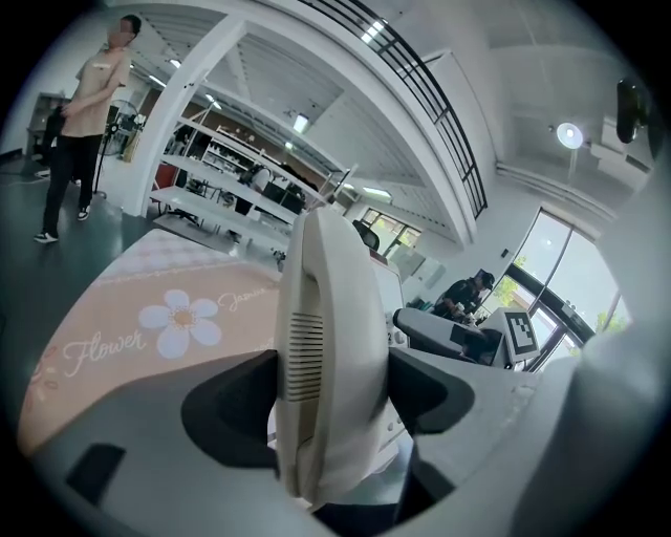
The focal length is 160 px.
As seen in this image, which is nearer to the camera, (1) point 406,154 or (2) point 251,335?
(2) point 251,335

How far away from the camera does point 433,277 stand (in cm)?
307.0

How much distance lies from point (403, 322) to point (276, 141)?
20.870 feet

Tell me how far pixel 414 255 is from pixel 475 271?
4.602 feet

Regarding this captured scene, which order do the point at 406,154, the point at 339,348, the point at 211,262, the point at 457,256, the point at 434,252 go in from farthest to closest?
the point at 434,252
the point at 457,256
the point at 406,154
the point at 211,262
the point at 339,348

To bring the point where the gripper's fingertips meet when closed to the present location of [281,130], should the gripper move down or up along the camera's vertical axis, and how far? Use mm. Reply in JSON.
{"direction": "up", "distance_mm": 1591}

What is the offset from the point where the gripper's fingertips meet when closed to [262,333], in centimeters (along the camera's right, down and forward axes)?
(-18.4, 10.4, 25.1)

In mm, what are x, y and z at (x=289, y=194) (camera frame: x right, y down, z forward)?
(-670, -1164, 2272)

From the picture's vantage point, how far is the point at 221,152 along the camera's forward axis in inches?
156.67

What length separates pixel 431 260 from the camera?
3.224 m

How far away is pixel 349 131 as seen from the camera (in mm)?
2330

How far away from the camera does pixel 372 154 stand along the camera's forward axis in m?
2.691

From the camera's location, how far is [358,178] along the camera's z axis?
399.2cm

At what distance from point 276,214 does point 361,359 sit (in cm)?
182.8

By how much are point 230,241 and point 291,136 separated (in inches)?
67.68

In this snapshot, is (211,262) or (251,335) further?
(211,262)

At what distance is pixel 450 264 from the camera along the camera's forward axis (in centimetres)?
308.0

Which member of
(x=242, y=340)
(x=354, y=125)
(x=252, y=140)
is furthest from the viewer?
(x=252, y=140)

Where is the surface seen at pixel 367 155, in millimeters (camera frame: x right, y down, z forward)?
(711, -2375, 2846)

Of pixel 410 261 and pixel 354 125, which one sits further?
pixel 410 261

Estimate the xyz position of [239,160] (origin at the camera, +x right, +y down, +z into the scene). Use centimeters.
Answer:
(-322.1, -374.9, 435.8)

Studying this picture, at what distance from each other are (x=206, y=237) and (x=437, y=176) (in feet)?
11.143

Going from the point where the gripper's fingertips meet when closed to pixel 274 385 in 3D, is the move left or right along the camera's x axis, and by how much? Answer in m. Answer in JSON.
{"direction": "left", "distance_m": 0.046}

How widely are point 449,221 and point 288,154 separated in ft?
17.438

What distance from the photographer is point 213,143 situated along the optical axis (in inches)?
145.49

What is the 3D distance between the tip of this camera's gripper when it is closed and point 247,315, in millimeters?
358

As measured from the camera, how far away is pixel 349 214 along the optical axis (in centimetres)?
542.3
